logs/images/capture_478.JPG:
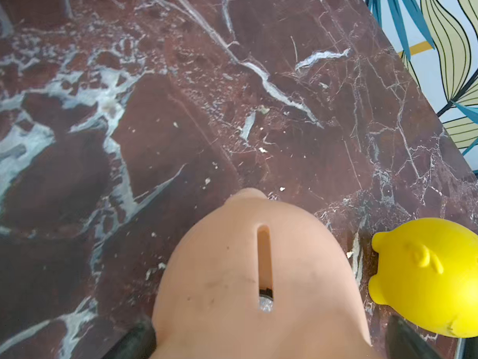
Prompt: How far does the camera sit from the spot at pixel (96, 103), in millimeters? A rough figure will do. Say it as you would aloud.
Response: Two hundred five millimetres

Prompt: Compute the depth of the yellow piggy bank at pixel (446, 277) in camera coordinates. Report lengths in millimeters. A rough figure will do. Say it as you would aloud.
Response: One hundred ninety-nine millimetres

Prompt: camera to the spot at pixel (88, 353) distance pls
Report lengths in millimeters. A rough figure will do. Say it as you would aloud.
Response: One hundred sixty-five millimetres

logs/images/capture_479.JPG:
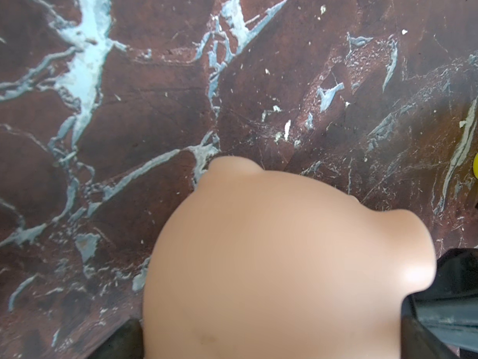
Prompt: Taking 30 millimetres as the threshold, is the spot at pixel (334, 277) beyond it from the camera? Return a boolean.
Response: True

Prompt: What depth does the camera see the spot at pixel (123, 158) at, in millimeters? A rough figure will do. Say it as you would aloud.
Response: One hundred forty-three millimetres

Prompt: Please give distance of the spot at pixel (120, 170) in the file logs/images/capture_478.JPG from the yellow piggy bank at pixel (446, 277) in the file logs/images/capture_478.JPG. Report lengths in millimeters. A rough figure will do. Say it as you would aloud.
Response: Two hundred seventy millimetres

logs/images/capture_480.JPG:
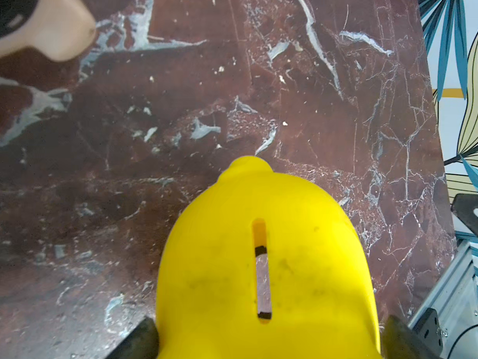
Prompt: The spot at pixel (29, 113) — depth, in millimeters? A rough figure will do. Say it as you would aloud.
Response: One hundred fifty-six millimetres

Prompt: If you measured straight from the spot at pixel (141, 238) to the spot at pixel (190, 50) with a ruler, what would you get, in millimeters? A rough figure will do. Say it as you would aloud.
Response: One hundred thirty-three millimetres

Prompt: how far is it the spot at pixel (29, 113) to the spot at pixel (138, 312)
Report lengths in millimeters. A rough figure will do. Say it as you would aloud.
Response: One hundred twenty-six millimetres

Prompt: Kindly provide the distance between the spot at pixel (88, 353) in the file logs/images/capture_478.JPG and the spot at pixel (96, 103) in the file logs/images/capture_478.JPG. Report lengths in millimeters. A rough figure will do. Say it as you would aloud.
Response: One hundred fifty-four millimetres

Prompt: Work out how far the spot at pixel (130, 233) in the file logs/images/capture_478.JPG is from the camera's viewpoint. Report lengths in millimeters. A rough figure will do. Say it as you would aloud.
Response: One hundred ninety-one millimetres

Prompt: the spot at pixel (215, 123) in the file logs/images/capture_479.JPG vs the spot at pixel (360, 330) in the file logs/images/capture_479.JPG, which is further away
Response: The spot at pixel (215, 123) in the file logs/images/capture_479.JPG

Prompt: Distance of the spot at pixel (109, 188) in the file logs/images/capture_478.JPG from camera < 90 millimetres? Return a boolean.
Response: False

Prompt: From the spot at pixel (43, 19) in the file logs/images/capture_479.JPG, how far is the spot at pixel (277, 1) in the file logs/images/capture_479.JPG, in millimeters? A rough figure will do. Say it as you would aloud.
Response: One hundred twenty millimetres

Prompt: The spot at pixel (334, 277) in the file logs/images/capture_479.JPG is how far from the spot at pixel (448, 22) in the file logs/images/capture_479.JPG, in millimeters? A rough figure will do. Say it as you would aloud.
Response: Two hundred forty-four millimetres

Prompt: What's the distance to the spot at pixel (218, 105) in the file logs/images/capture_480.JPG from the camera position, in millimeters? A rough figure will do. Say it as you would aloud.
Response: Two hundred fourteen millimetres

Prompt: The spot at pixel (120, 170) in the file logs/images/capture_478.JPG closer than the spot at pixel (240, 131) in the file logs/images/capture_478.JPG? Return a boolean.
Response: True

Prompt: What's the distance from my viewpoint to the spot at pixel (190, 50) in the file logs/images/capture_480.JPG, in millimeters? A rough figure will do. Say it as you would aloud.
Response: Two hundred four millimetres

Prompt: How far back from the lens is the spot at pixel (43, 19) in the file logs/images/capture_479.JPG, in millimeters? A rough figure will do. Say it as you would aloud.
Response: One hundred twenty-eight millimetres

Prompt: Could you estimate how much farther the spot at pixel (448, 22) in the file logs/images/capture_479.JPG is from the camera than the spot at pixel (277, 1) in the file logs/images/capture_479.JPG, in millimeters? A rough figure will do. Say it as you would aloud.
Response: Forty-three millimetres

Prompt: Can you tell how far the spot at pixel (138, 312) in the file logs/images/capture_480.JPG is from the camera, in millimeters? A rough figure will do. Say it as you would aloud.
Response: One hundred seventy-eight millimetres

